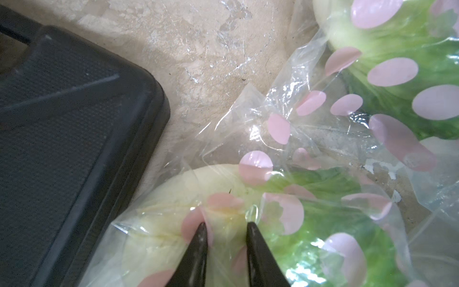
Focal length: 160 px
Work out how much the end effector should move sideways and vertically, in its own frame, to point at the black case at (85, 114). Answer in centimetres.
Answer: Left 7.9 cm / up 6.1 cm.
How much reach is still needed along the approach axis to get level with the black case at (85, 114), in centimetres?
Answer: 2.3 cm.
